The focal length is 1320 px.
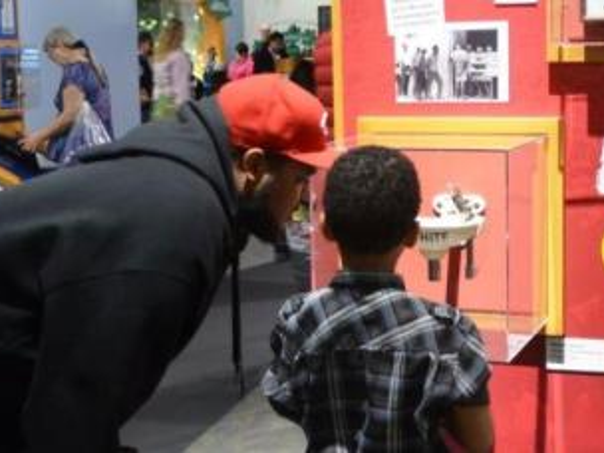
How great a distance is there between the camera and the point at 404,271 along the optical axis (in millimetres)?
2864

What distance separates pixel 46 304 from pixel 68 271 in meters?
0.05

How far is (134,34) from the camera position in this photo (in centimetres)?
973

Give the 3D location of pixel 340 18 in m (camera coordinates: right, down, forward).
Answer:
(0.09, -0.47, 3.01)

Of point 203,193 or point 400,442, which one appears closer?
point 203,193

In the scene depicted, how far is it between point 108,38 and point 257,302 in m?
3.29

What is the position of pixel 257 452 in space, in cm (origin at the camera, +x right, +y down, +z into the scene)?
(-14, 73, 430)

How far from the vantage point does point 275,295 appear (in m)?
6.98

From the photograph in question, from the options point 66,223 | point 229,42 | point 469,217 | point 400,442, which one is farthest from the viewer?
point 229,42

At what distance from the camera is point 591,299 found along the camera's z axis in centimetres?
292

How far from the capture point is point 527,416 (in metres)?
3.05

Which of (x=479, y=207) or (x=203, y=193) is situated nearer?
(x=203, y=193)

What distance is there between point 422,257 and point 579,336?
441mm

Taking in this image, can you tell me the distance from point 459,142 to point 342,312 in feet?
3.01

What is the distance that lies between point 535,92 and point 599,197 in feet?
0.89

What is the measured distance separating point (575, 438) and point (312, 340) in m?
1.22

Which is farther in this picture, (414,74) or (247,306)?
(247,306)

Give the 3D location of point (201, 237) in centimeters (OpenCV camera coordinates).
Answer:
(-12, 1, 157)

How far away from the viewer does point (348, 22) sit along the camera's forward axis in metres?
3.00

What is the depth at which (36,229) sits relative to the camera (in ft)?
5.27

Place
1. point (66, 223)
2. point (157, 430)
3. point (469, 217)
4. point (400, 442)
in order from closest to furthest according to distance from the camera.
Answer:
point (66, 223) → point (400, 442) → point (469, 217) → point (157, 430)

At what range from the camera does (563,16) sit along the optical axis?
2.77 m

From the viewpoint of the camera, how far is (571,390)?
3.01m
